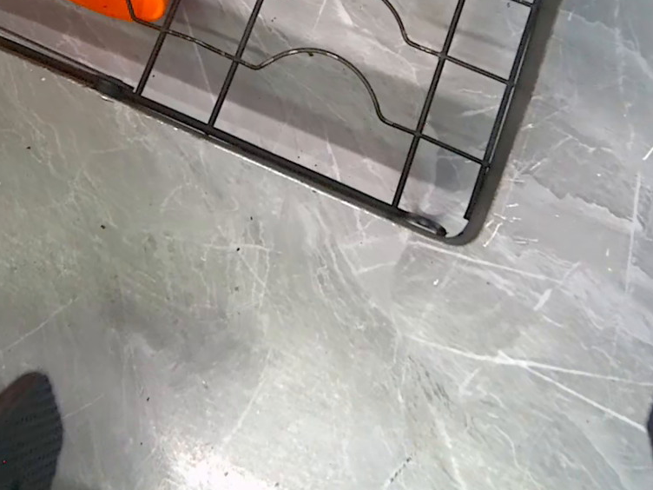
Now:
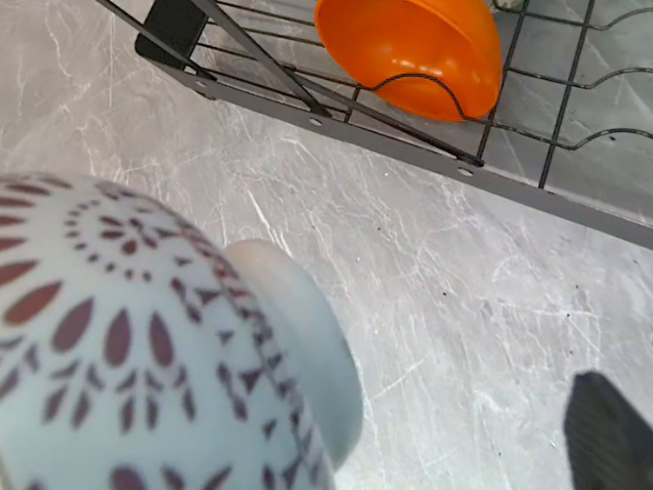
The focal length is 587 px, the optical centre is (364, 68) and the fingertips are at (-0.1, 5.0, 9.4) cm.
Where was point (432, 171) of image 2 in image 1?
[84, 86]
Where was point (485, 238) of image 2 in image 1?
[157, 162]
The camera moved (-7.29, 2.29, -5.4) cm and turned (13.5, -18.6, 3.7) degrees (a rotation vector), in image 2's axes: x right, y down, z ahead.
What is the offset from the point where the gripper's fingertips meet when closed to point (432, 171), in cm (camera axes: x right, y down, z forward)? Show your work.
In image 1: (84, 86)
Lens distortion: small
Without the rotation = (84, 86) rotated by (-13.5, 18.6, -3.7) degrees = (294, 232)
Disparity in x = 294 − 432 = -138 px
Pixels from centre = 294 − 364 = -70 px
Depth = (focal length × move right − pixels from centre × move ahead) / disparity = (587 × (-7.29) − (-70) × (-5.4)) / (-138) = (-4279.23 − 378) / (-138) = -4657.23 / (-138) = 33.7 cm
Right of the camera ≈ 3.9 cm
Down from the camera ≈ 5.5 cm
Offset = (right, down, depth) − fingertips = (3.9, 5.5, 33.7) − (-0.1, 5.0, 9.4) = (4.0, 0.5, 24.3) cm
Between the fingers? no
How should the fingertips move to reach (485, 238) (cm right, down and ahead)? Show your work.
In image 1: (157, 162)
Lens distortion: small
Without the rotation = (157, 162) rotated by (-13.5, 18.6, -3.7) degrees = (360, 311)
Disparity in x = 360 − 485 = -125 px
Pixels from centre = 360 − 364 = -4 px
Depth = (focal length × move right − pixels from centre × move ahead) / disparity = (587 × (-7.29) − (-4) × (-5.4)) / (-125) = (-4279.23 − 21.6) / (-125) = -4300.83 / (-125) = 34.4 cm
Right of the camera ≈ 7.2 cm
Down from the camera ≈ 9.3 cm
Offset = (right, down, depth) − fingertips = (7.2, 9.3, 34.4) − (-0.1, 5.0, 9.4) = (7.3, 4.3, 25.0) cm
Between the fingers? no
